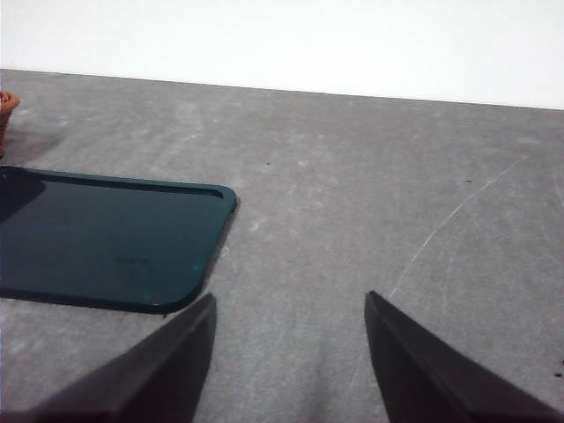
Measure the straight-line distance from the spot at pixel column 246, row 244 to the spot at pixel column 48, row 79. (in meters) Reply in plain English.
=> My estimate is 0.590 m.
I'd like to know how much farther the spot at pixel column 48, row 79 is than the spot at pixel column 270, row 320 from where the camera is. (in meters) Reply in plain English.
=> The gap is 0.432 m.
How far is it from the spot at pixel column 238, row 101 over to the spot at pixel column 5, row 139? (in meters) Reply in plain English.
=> About 0.320 m.
